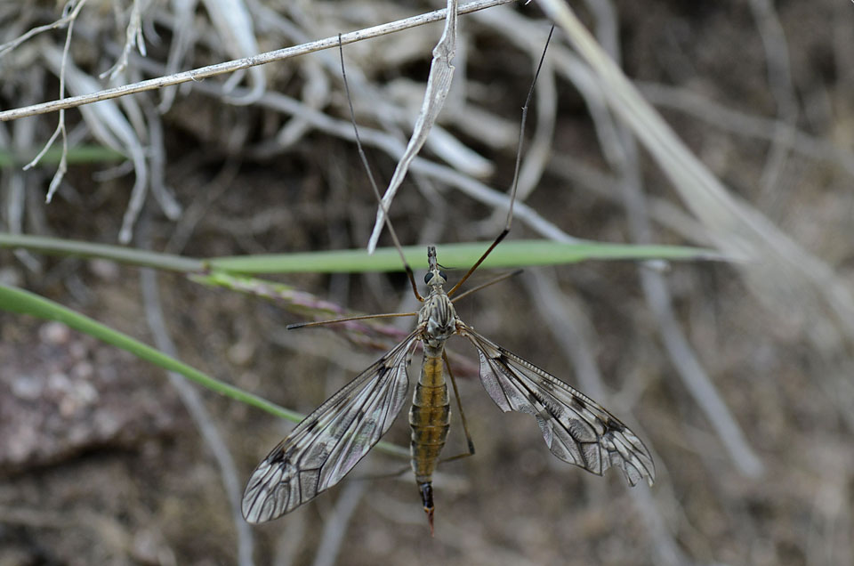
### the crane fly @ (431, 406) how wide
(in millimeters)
31 millimeters

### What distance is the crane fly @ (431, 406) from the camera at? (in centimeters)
9.4 centimeters

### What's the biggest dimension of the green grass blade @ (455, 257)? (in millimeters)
45 millimeters

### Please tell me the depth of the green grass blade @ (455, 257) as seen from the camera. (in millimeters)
93 millimeters

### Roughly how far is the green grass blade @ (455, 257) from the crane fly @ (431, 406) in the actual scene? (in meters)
0.014 meters

